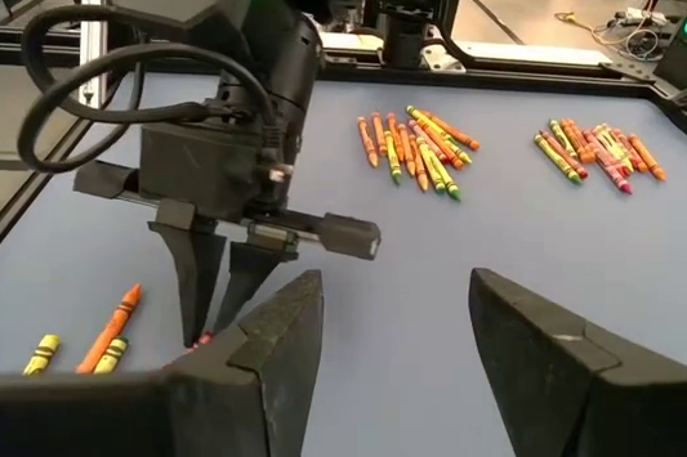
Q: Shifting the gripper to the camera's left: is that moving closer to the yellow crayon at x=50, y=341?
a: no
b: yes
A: b
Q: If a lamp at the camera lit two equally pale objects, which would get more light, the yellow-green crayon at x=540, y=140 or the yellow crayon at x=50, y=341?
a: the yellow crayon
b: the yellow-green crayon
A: a
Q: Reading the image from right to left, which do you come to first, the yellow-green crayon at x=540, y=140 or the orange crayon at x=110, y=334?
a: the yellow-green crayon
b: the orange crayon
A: a
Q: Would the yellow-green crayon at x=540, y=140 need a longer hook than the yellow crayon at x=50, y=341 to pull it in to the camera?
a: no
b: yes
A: b
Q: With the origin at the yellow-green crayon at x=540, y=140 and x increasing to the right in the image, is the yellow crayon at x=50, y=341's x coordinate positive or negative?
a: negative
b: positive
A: a
